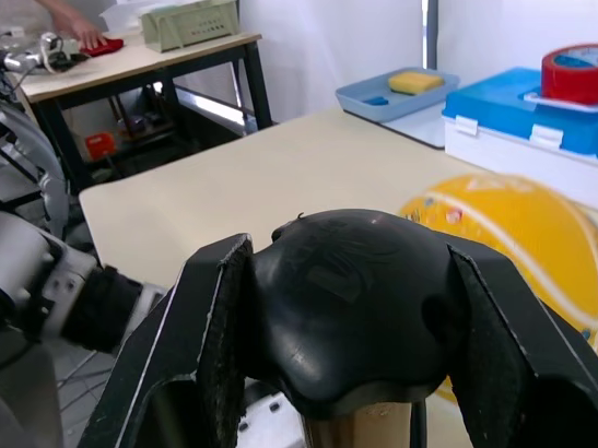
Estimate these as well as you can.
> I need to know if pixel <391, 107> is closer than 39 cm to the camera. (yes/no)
no
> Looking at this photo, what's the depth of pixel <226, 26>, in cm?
151.7 cm from the camera.
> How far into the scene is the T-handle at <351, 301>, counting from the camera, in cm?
I'd say 7.1 cm.
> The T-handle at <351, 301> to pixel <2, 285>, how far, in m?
It's about 0.276 m.
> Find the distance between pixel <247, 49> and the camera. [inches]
It's 58.9 in away.
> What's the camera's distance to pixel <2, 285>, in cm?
Around 26.6 cm.
